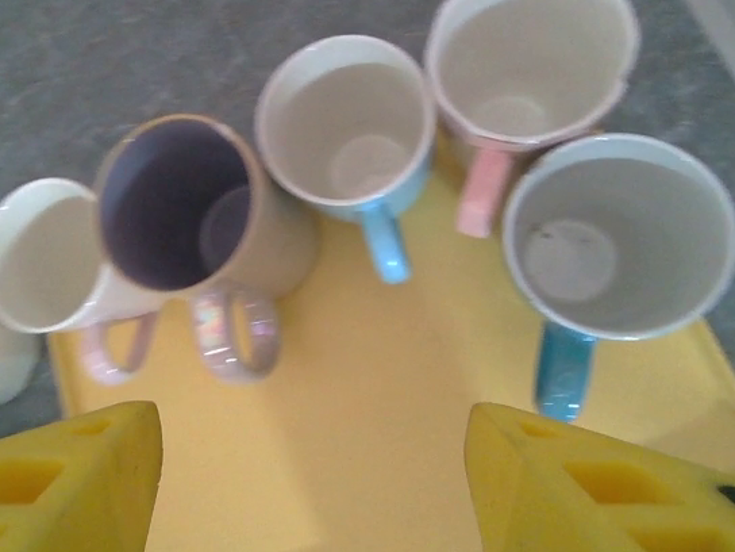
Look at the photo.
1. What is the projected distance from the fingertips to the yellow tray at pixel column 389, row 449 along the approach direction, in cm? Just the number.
15.2
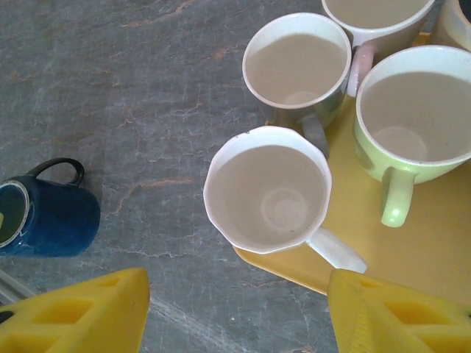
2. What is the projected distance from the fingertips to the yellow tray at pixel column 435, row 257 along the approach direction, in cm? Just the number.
11.7
